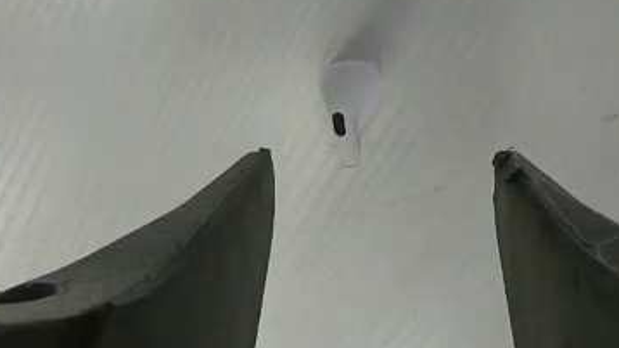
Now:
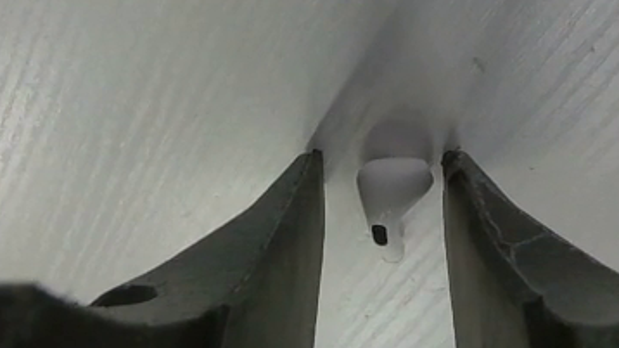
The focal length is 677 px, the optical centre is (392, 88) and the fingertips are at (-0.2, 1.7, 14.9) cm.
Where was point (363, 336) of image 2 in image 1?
[328, 255]
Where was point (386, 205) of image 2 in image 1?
[343, 100]
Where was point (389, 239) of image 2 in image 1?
[347, 129]
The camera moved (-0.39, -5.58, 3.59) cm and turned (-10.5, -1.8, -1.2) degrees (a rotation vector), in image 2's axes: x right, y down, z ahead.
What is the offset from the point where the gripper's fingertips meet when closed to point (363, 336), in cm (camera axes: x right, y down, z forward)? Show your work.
Match in image 1: (328, 255)
Lens distortion: small
Corrected for the turn = (328, 255) rotated by (10.5, 1.8, 1.2) degrees = (349, 126)
Disparity in y = 126 − 336 = -210 px
Pixels from centre = 126 − 88 = 38 px
Depth = (focal length × move down − pixels from centre × move ahead) ÷ disparity = (677 × (-5.58) − 38 × 3.59) ÷ (-210) = (-3777.66 − 136.42) ÷ (-210) = -3914.08 ÷ (-210) = 18.6 cm
Right of the camera = (x − centre x) × depth ÷ focal length = (363 − 392) × 18.6 ÷ 677 = -0.8 cm
Down from the camera = (y − centre y) × depth ÷ focal length = (336 − 88) × 18.6 ÷ 677 = 6.8 cm
From the fingertips = (right, down, depth) − fingertips = (-0.8, 6.8, 18.6) − (-0.2, 1.7, 14.9) = (-0.6, 5.1, 3.7) cm
Between the fingers? no
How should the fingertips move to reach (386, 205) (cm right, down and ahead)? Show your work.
Match in image 1: (343, 100)
Lens distortion: small
Corrected for the turn = (343, 100) rotated by (10.5, 1.8, 1.2) degrees = (365, -26)
Disparity in y = -26 − 205 = -231 px
Pixels from centre = -26 − 88 = -114 px
Depth = (focal length × move down − pixels from centre × move ahead) ÷ disparity = (677 × (-5.58) − (-114) × 3.59) ÷ (-231) = (-3777.66 − (-409.26)) ÷ (-231) = -3368.4 ÷ (-231) = 14.6 cm
Right of the camera = (x − centre x) × depth ÷ focal length = (386 − 392) × 14.6 ÷ 677 = -0.1 cm
Down from the camera = (y − centre y) × depth ÷ focal length = (205 − 88) × 14.6 ÷ 677 = 2.5 cm
From the fingertips = (right, down, depth) − fingertips = (-0.1, 2.5, 14.6) − (-0.2, 1.7, 14.9) = (0.1, 0.8, -0.3) cm
Between the fingers? yes
